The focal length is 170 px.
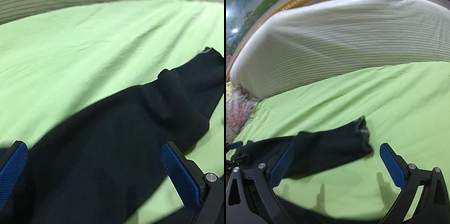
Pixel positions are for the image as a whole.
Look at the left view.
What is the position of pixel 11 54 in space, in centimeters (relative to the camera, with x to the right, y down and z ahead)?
(-16.9, -9.4, 22.9)

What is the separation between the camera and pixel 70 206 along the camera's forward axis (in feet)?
0.472

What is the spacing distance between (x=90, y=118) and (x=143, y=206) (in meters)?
0.122

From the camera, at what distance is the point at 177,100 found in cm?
20.7

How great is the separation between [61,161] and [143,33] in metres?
0.287

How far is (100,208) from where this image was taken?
0.490 feet

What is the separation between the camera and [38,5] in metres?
0.278

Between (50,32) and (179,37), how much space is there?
10.95 inches

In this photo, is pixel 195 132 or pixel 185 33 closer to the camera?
pixel 195 132

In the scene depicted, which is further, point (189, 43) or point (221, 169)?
point (189, 43)

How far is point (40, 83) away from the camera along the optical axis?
0.207 m

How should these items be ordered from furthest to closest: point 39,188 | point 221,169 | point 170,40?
1. point 170,40
2. point 221,169
3. point 39,188

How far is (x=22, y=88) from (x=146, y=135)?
0.178 meters

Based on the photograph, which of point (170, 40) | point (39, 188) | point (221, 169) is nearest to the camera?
point (39, 188)

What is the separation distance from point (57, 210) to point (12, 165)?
88 mm

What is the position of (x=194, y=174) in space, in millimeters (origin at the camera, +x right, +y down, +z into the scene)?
(46, 35, 78)

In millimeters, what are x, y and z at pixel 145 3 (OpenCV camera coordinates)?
(100, -288, 367)

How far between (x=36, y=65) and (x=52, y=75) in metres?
0.035

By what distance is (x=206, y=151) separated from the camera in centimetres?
21.4

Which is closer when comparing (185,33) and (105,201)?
(105,201)

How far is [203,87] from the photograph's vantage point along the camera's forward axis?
0.248 meters

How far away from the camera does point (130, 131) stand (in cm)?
19.4

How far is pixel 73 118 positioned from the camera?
18.7 centimetres
